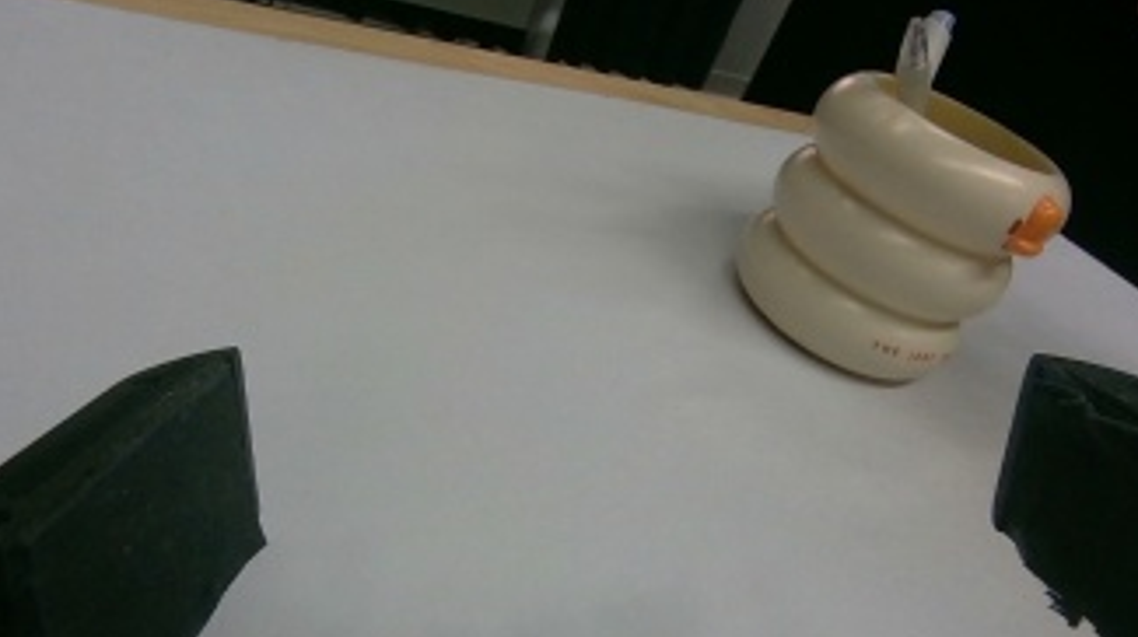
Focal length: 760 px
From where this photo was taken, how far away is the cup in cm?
roughly 26.7cm

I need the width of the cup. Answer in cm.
roughly 9.7cm

